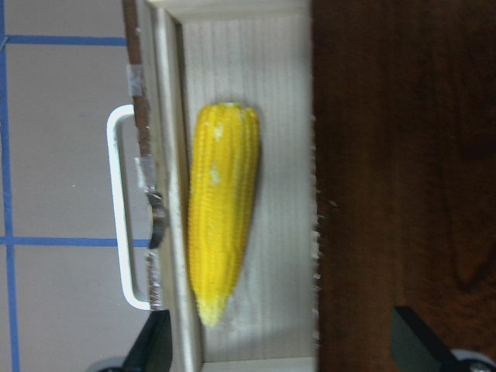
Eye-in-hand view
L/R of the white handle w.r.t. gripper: Left
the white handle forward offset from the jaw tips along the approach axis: 28.1 cm
